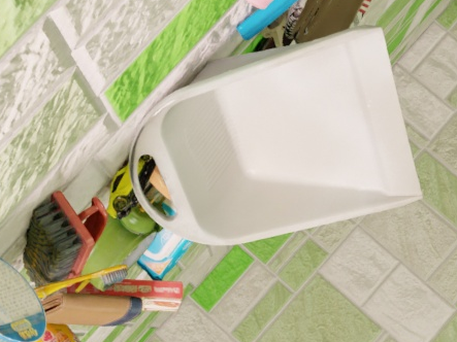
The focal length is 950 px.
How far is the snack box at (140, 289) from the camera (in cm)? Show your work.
Opposite edges: (76, 292), (182, 299)
Actual span across the view ≈ 14.2 cm
Span in pixels = sqrt((182 - 76)^2 + (299 - 292)^2) = 106 px
Depth = focal length * actual span / span in pixels = 950 * 14.2 / 106 = 127.3 cm
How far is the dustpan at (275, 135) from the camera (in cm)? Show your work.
Opposite edges: (131, 174), (402, 111)
Actual span across the view ≈ 28.8 cm
Span in pixels = sqrt((402 - 131)^2 + (174 - 111)^2) = 278 px
Depth = focal length * actual span / span in pixels = 950 * 28.8 / 278 = 98.4 cm
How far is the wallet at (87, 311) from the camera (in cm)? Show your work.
Opposite edges: (42, 304), (142, 311)
Actual span across the view ≈ 12.6 cm
Span in pixels = sqrt((142 - 42)^2 + (311 - 304)^2) = 100 px
Depth = focal length * actual span / span in pixels = 950 * 12.6 / 100 = 119.7 cm
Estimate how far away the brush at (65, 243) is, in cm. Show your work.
Opposite edges: (57, 190), (56, 281)
Actual span across the view ≈ 9.0 cm
Span in pixels = sqrt((57 - 56)^2 + (281 - 190)^2) = 91 px
Depth = focal length * actual span / span in pixels = 950 * 9.0 / 91 = 94.0 cm
